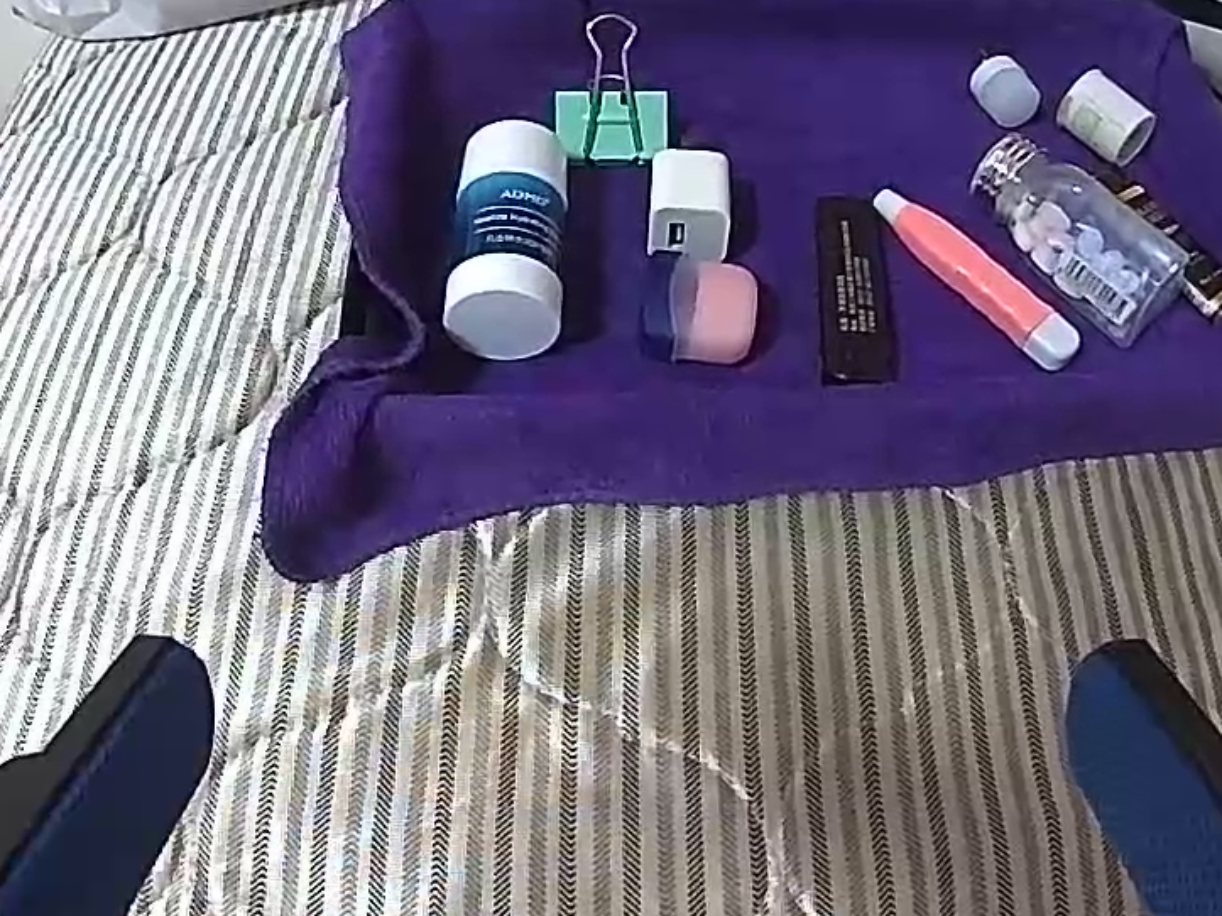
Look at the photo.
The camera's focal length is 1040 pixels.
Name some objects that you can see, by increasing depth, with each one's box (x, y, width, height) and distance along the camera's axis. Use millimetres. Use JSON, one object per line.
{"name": "clear glass bottle", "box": [974, 134, 213, 212], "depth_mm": 321}
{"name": "pink highlighter pen", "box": [872, 191, 208, 181], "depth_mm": 323}
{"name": "white power adapter", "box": [647, 147, 85, 115], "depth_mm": 332}
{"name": "green binder clip", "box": [553, 14, 116, 150], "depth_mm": 374}

